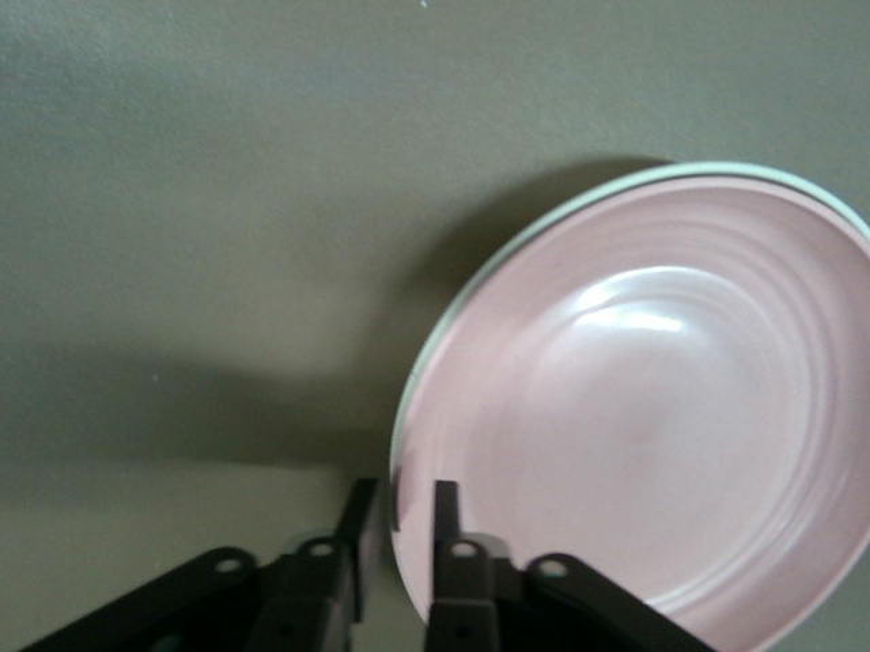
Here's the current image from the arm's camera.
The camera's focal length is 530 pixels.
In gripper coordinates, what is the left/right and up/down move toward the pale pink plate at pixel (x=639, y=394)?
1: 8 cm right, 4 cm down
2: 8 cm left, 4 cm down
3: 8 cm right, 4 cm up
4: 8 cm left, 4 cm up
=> 3: 8 cm right, 4 cm up
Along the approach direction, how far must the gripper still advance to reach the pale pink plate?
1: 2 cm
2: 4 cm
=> 1: 2 cm
